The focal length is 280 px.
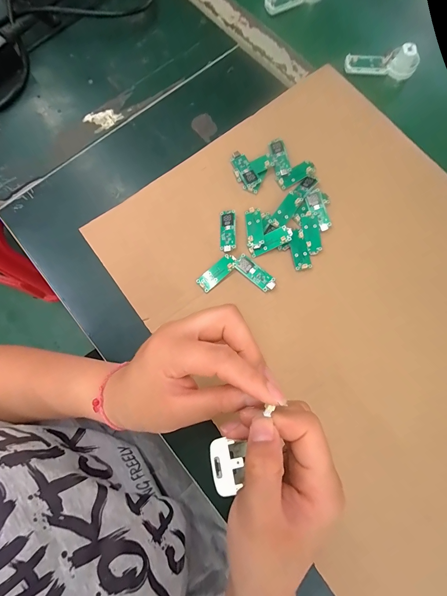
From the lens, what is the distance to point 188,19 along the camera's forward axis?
41.5cm

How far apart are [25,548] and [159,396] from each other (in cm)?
11.6

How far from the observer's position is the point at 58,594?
0.166 m

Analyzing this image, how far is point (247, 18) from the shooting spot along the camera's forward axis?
0.412 metres

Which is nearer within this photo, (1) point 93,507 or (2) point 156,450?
(1) point 93,507

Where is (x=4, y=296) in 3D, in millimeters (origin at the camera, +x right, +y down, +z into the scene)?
(-876, -6, 1139)

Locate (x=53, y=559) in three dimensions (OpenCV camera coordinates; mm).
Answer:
(-104, 161, 175)

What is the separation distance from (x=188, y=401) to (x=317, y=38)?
1.027m

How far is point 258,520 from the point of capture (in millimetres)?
145

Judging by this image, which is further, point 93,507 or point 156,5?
point 156,5

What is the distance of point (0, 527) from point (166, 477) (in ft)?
0.635

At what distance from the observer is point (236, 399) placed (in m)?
0.173

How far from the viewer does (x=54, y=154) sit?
14.40 inches

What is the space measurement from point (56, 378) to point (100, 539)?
125 mm

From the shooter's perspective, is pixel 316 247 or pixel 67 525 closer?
pixel 67 525

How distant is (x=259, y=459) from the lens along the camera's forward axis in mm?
146

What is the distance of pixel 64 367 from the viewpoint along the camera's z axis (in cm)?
25.5

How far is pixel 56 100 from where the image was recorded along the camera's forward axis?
0.384 m

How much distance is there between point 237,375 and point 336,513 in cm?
9.1

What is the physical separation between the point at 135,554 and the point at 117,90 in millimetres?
513

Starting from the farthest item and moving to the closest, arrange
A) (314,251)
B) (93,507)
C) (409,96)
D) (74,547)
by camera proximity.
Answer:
(409,96), (314,251), (93,507), (74,547)

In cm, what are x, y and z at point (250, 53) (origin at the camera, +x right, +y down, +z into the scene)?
(3.8, -34.6, 40.3)

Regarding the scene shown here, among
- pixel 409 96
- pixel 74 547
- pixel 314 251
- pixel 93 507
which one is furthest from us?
pixel 409 96
